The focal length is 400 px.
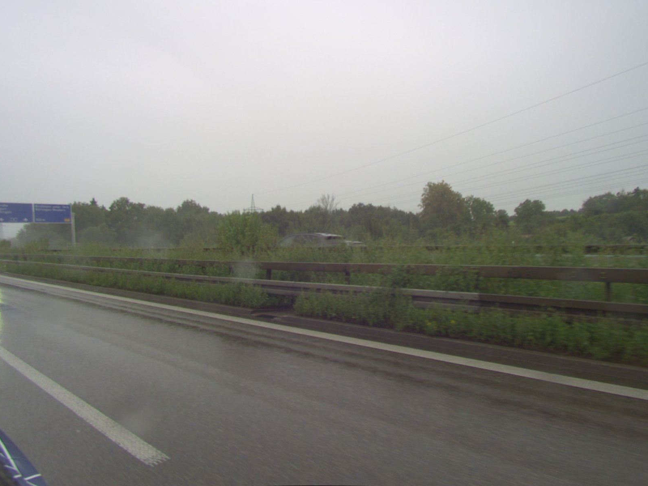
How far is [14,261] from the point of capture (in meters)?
25.6

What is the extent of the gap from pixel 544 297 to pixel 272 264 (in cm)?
568

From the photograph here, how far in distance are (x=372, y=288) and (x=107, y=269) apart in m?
12.3

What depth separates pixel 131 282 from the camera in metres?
13.3

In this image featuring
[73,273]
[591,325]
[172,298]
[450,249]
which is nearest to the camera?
[591,325]

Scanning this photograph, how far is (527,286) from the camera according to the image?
6164 millimetres

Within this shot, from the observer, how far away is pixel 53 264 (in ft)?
66.0

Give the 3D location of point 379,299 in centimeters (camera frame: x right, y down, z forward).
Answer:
(97, 95, 708)

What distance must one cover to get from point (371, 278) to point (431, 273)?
5.64ft

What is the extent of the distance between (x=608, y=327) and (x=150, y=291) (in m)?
11.6

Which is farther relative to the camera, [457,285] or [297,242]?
[297,242]

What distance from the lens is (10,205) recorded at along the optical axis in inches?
3004

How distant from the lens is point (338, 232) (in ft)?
35.0

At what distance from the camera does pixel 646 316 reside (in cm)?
492

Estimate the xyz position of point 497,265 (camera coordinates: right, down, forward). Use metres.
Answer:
(2.81, 0.35, 6.54)

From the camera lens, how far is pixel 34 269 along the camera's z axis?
21.1 metres

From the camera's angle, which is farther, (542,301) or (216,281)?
(216,281)

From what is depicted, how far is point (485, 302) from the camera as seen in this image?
6204mm

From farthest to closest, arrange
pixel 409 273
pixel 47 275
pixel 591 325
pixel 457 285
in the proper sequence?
pixel 47 275 > pixel 409 273 > pixel 457 285 > pixel 591 325

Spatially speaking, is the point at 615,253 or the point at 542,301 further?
the point at 615,253

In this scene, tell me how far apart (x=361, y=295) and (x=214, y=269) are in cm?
505

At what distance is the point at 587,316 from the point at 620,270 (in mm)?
718

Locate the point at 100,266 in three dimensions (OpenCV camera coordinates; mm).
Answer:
(-9291, 933, 16698)
